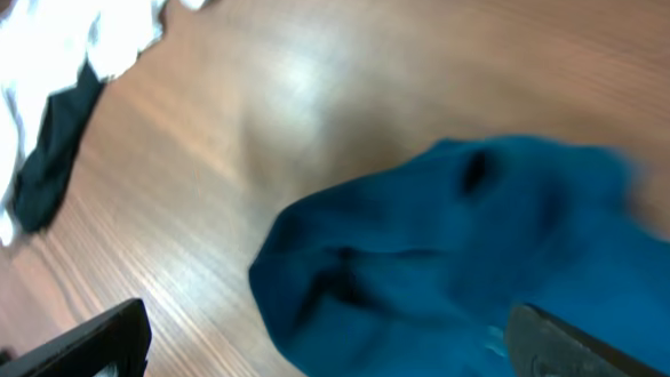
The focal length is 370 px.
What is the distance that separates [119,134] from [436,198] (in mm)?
371

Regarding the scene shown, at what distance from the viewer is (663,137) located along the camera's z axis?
24.4 cm

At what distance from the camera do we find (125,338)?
0.084m

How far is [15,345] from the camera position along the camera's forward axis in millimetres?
461

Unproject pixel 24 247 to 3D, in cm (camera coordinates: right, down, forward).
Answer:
(-40.1, 7.6, 47.5)

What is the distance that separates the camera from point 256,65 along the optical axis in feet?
1.215

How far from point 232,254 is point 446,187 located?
20.9 centimetres

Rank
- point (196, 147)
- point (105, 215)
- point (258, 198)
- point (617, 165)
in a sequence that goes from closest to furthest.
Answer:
point (617, 165), point (258, 198), point (196, 147), point (105, 215)

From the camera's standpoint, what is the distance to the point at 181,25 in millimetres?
415

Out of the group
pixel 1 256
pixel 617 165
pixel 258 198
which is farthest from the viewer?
pixel 1 256

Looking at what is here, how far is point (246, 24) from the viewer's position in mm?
381

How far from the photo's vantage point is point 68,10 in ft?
1.501

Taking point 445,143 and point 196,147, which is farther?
point 196,147

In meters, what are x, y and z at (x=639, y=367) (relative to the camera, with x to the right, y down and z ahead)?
(0.051, 0.030, 0.062)

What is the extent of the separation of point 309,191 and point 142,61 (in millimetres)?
273

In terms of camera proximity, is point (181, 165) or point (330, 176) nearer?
point (330, 176)

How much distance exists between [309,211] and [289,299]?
0.074 metres

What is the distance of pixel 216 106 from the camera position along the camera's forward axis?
1.259ft

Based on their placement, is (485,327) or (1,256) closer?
(485,327)

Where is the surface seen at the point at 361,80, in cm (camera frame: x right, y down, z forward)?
(2.4, -9.6, 32.7)

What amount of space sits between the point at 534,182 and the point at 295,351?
0.731 feet

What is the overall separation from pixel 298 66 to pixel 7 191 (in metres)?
0.402

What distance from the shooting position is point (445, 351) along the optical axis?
0.911ft
